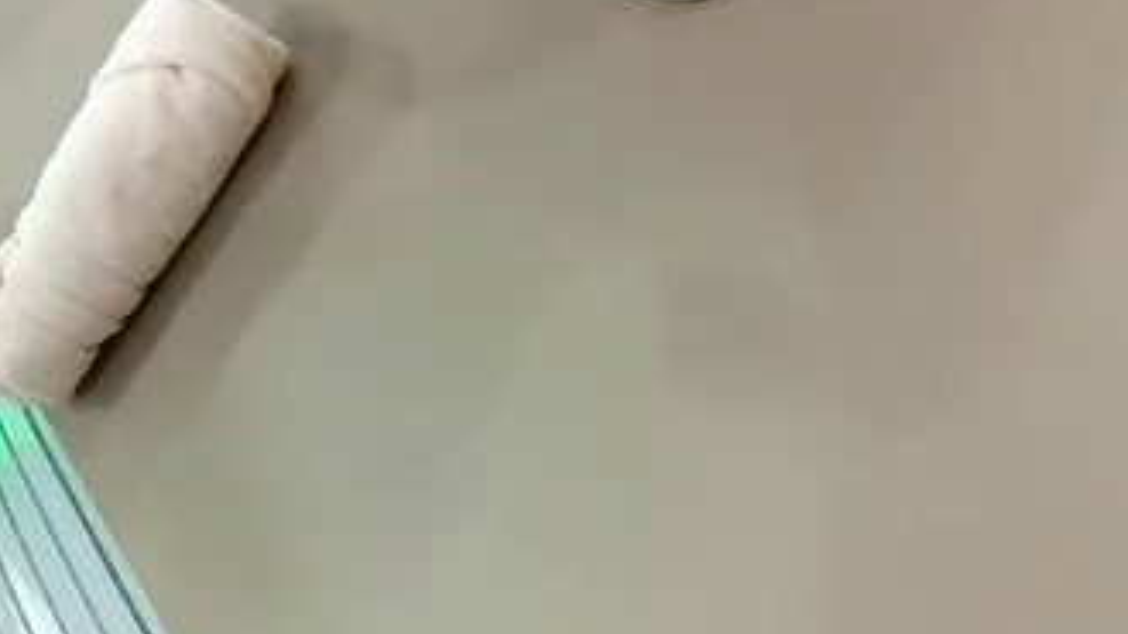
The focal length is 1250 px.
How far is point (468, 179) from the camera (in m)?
0.47
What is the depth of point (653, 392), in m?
0.39
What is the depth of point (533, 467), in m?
0.41
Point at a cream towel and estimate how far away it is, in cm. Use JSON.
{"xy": [166, 118], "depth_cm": 53.8}
